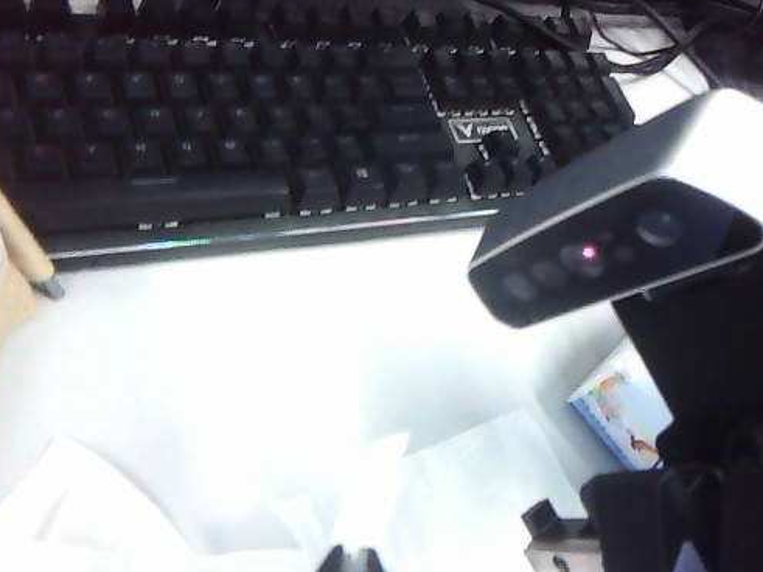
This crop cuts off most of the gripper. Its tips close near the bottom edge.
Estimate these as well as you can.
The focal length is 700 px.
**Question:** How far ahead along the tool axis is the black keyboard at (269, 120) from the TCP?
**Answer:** 266 mm

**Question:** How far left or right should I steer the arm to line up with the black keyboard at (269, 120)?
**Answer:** 66 mm to the left

